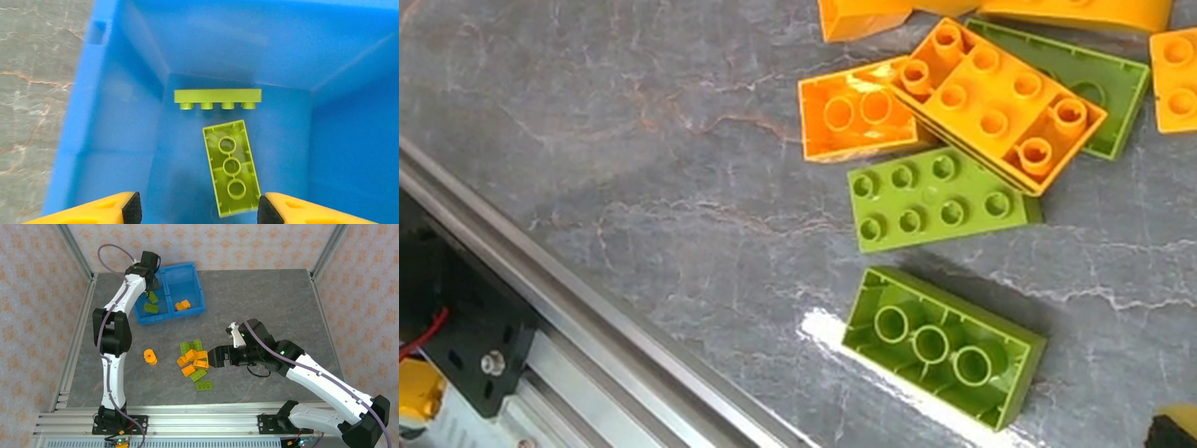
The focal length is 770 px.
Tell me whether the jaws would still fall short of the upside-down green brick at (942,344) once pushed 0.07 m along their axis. Yes
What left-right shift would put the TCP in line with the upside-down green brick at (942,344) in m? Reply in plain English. Laterally, the upside-down green brick at (942,344) lies away from the gripper tips by 0.063 m to the right.
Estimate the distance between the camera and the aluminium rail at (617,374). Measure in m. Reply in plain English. Seen from the camera, the aluminium rail at (617,374) lies at a depth of 0.384 m.
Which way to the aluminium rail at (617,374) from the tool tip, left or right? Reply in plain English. Relative to the gripper, the aluminium rail at (617,374) is on the left.
